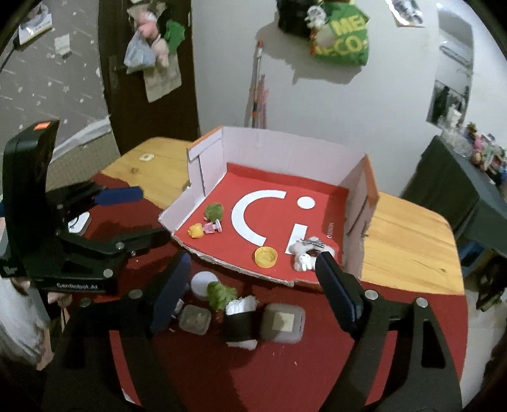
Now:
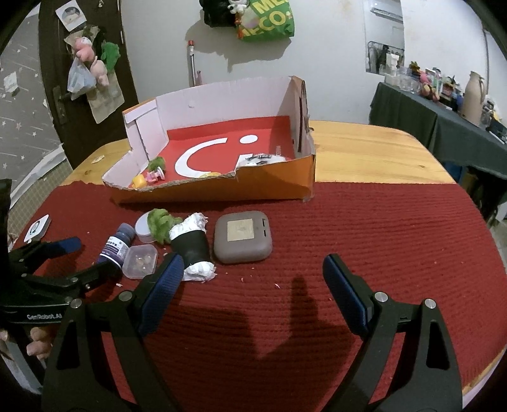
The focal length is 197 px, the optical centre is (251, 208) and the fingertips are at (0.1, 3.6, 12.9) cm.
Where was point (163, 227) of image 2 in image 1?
[222, 302]
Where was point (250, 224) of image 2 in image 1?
[292, 319]
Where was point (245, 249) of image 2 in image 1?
[282, 337]
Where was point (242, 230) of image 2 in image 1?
[285, 322]
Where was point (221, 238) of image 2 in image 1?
[267, 324]
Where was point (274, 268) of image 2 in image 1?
[298, 352]
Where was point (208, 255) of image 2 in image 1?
[253, 331]
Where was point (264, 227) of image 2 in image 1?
[301, 323]
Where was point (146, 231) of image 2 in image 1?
[203, 295]
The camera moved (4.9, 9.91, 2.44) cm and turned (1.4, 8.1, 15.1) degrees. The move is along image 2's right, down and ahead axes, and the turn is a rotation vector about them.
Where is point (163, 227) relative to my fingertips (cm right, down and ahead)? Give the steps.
Same point in image 1: (222, 302)
Lens distortion: too large to triangulate
Depth ≈ 17.0 cm
Right of the camera ≈ -8.1 cm
Down from the camera ≈ 1.8 cm
Offset = (right, down, depth) - fingertips = (-8.1, 1.8, 17.0) - (0.1, 3.6, 12.9) = (-8.2, -1.8, 4.1) cm
Is that point where the fingertips would close? no
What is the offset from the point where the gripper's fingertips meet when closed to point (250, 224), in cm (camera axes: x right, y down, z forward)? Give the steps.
Same point in image 1: (292, 319)
Lens distortion: too large to triangulate
Depth ≈ 16.8 cm
Right of the camera = (x - centre x) × depth / focal length = (250 - 251) × 16.8 / 197 = -0.1 cm
Down from the camera = (y - centre y) × depth / focal length = (224 - 208) × 16.8 / 197 = 1.4 cm
Offset = (right, down, depth) - fingertips = (-0.1, 1.4, 16.8) - (0.1, 3.6, 12.9) = (-0.2, -2.2, 3.9) cm
Is that point where the fingertips would close? no
